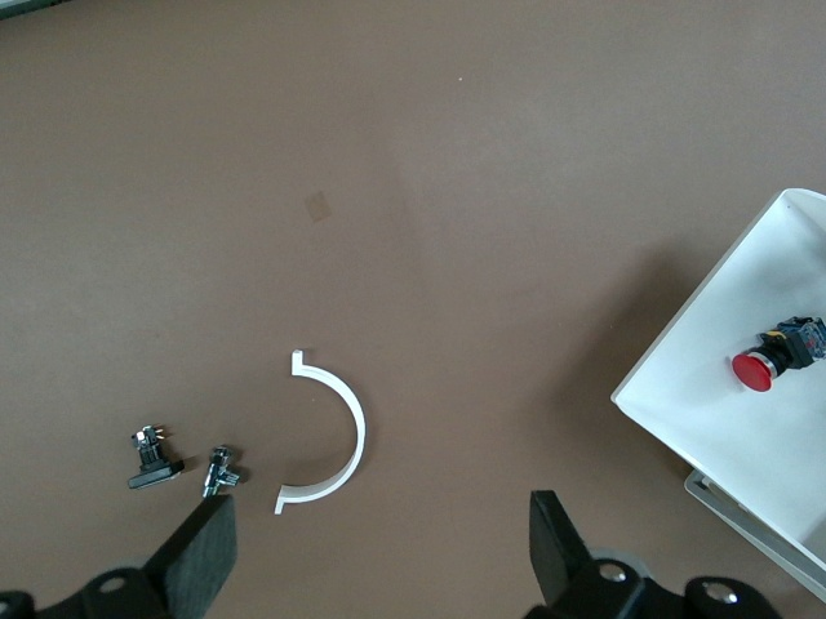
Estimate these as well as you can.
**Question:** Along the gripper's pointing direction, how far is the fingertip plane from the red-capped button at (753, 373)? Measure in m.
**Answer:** Approximately 0.283 meters.

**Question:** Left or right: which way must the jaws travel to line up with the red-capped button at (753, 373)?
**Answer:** My answer: right.

